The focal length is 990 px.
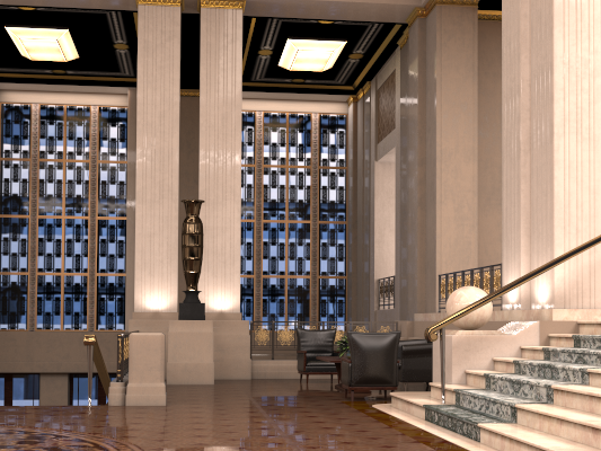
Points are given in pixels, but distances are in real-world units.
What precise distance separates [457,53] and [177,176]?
505cm

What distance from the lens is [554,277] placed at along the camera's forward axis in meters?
10.5

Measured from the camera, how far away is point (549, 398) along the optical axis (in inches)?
310

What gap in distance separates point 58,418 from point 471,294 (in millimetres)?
4425

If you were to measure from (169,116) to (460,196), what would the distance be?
196 inches

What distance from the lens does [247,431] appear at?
332 inches

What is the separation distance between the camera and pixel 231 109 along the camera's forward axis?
1677 centimetres

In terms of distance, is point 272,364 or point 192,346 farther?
point 272,364

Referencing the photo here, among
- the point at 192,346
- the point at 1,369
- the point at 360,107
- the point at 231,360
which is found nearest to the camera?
the point at 192,346

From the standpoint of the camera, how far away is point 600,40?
1077 cm

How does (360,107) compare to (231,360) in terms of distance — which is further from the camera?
(360,107)

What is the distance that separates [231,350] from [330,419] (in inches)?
268

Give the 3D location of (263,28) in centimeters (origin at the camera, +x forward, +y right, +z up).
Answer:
(1914, -70, 372)

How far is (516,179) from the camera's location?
462 inches

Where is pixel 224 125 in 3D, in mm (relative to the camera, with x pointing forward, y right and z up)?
(16730, -1259, 1656)

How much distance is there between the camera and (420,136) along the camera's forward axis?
1711 cm

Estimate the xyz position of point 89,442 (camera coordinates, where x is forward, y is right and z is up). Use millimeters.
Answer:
(7669, -1641, -1690)

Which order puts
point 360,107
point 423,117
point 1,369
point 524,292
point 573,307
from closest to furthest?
1. point 573,307
2. point 524,292
3. point 423,117
4. point 1,369
5. point 360,107

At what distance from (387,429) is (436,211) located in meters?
8.02

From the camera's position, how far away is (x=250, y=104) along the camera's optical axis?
24265 mm

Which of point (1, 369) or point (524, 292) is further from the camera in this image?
point (1, 369)

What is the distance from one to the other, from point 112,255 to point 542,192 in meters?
14.6

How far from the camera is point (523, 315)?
1129 centimetres
